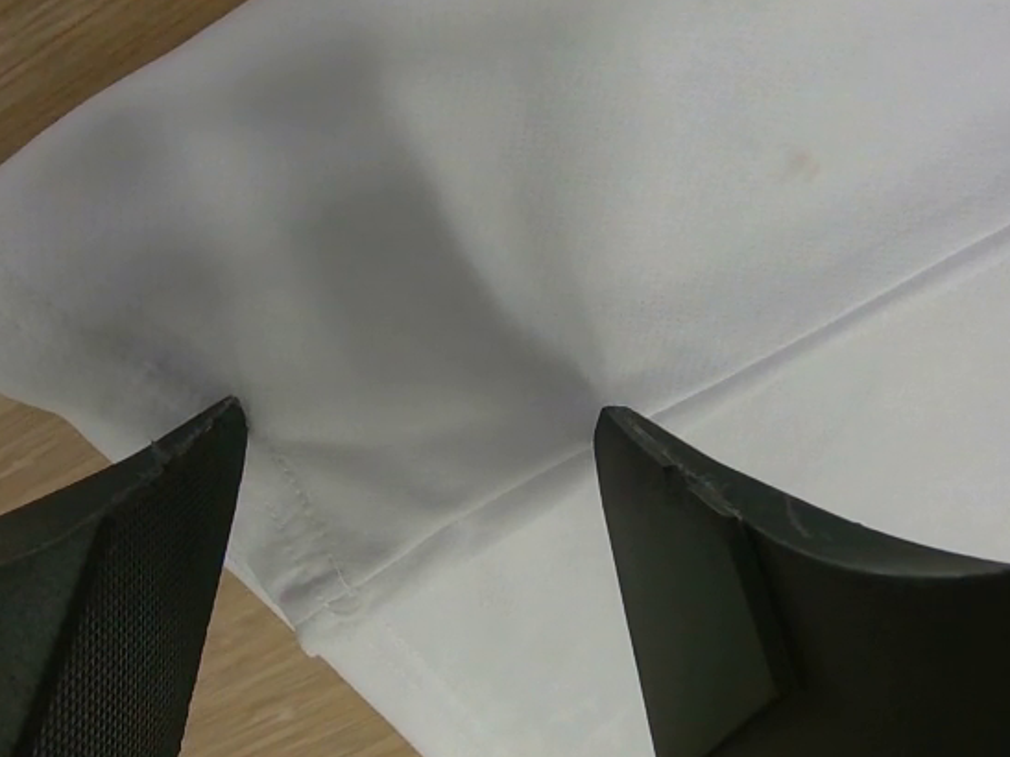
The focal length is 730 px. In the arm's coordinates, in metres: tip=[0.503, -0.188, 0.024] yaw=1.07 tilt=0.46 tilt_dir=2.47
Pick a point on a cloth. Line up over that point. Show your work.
Cloth: pixel (560, 148)
Spot straight below the gripper: (422, 400)
Gap right in the picture ≈ 0.026 m
Gap up in the picture ≈ 0.053 m
Picture right, in the arm's axes = (cos(yaw), sin(yaw)) = (cos(1.07), sin(1.07)) = (0.480, 0.877)
Picture up, in the arm's axes = (-sin(yaw), cos(yaw)) = (-0.877, 0.480)
Move = gap right · picture right + gap up · picture up = 0.026 · (0.480, 0.877) + 0.053 · (-0.877, 0.480) = (-0.034, 0.048) m
Target = tip + move = (0.503, -0.188) + (-0.034, 0.048) = (0.469, -0.140) m
Distance to move = √((-0.034)² + 0.048²) = 0.059 m
Lined up already (within 0.02 m)? 0.059 ≥ 0.02, so no
